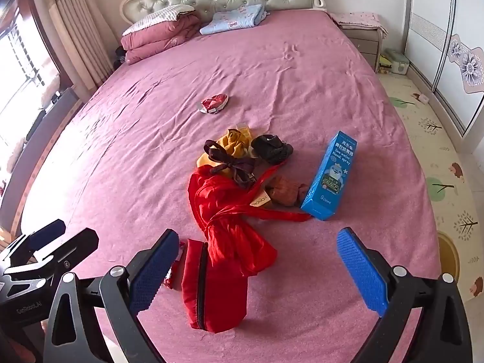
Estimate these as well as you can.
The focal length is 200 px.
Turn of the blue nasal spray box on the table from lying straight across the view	56 deg
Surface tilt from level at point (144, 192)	0 deg
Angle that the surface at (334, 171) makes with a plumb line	71 deg
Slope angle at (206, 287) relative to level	21 deg
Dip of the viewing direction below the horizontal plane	55 deg
